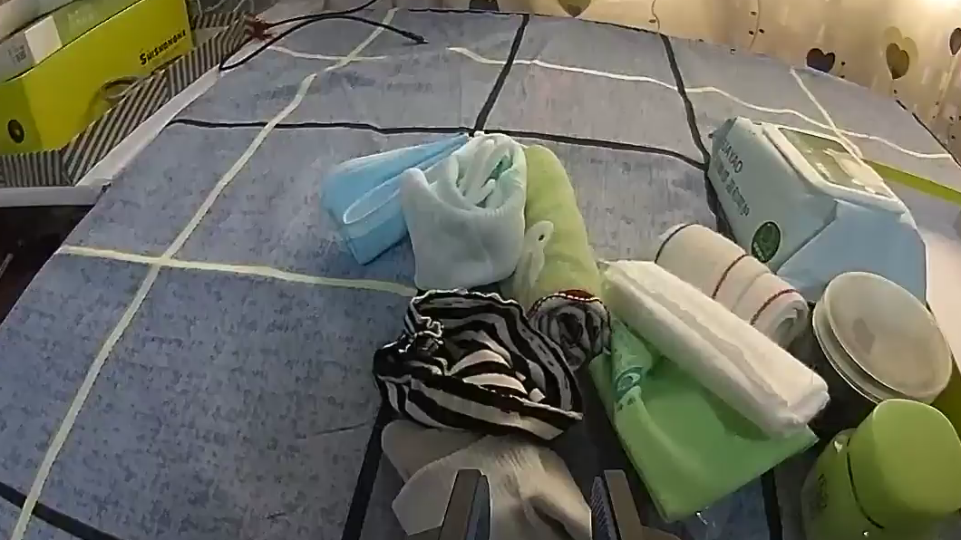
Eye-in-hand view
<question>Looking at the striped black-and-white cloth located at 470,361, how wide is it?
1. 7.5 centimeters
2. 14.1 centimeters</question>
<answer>1</answer>
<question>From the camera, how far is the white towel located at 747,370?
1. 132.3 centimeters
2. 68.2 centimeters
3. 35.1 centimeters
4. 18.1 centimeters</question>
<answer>4</answer>
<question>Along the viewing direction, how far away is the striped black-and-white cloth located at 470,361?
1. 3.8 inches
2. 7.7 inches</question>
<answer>2</answer>
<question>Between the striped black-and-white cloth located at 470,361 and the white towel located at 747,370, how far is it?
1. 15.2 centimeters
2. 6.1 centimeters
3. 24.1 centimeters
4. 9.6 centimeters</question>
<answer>4</answer>
